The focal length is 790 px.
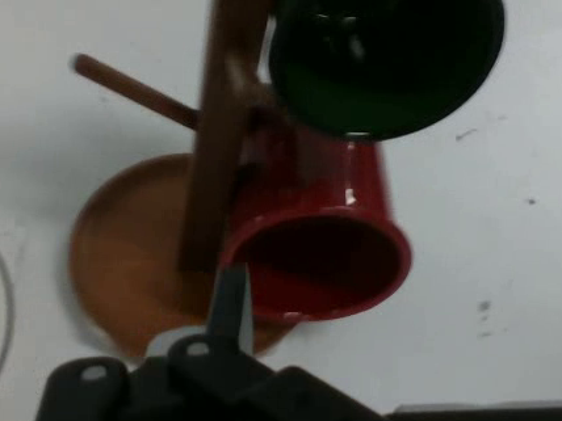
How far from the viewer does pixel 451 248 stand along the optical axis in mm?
524

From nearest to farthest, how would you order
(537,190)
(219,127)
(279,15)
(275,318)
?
1. (279,15)
2. (219,127)
3. (275,318)
4. (537,190)

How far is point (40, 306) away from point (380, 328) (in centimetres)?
19.8

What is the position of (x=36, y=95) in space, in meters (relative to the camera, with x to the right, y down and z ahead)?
(-0.165, -0.078, 0.537)

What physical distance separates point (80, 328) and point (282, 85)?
0.216 metres

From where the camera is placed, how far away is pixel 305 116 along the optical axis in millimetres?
313

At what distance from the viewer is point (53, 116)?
52.9cm

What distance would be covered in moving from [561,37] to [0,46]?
446 mm

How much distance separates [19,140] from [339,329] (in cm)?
23.7

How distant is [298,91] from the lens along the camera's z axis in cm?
31.6

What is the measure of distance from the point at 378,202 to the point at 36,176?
23.7 centimetres

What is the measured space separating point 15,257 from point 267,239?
148 mm

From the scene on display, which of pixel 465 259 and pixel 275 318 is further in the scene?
pixel 465 259

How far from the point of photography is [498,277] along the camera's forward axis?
517 millimetres

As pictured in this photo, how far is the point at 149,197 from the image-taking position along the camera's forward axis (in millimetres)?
488

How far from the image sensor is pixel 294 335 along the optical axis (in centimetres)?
46.9

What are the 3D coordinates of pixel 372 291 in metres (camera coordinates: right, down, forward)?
(0.048, 0.043, 0.422)

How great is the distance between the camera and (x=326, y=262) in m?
0.454

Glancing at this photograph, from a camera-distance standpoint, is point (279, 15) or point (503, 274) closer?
point (279, 15)

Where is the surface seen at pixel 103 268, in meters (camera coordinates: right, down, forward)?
(-0.101, 0.033, 0.455)

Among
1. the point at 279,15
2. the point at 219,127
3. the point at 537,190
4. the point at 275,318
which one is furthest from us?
the point at 537,190

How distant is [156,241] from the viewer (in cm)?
47.1

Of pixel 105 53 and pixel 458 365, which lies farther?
pixel 105 53
